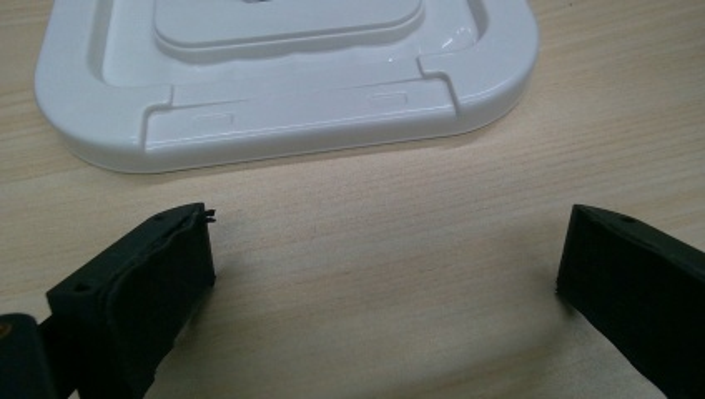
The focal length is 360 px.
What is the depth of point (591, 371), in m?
0.089
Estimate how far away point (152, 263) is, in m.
0.065
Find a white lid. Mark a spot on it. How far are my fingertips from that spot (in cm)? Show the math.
Where the fingertips would meet: pixel (383, 223), depth ≈ 11.4 cm
White lid: pixel (187, 83), depth ≈ 11.8 cm
Forward = object depth - fingertip depth = 11.8 - 11.4 = 0.4 cm
Right of the fingertips ≈ -6.4 cm
Down from the fingertips ≈ -4.6 cm
Straight-line distance = √(forward² + right² + down²) = √(0.4² + (-6.4)² + (-4.6)²) = 7.9 cm
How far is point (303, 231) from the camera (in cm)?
10.6
